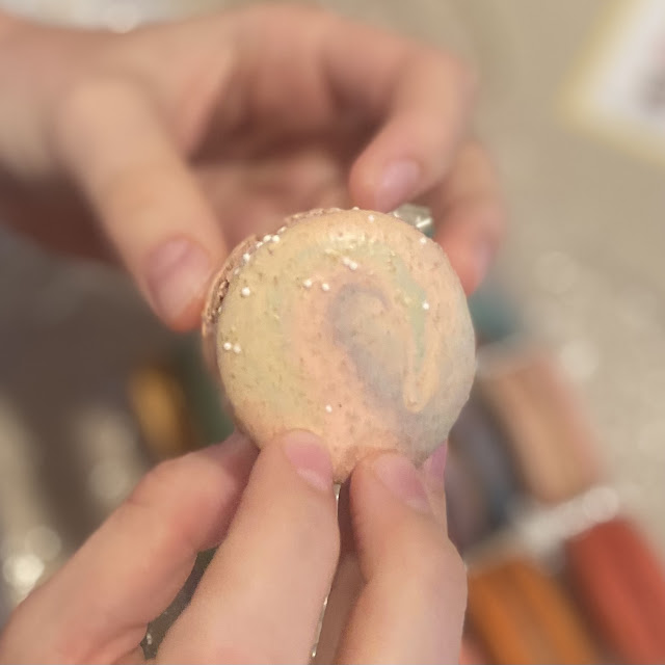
Query: Pixel (424, 443): less than 9 centimeters from camera?
Result: nope
Query: In the actual world, the cream colored macaron at (343, 336) is how far from pixel (424, 443)? I need it in centimetres.
Result: approximately 2.3 centimeters
Query: How far from pixel (420, 553) is pixel (263, 304)? I need it in centimetres.
Result: approximately 4.7 centimeters
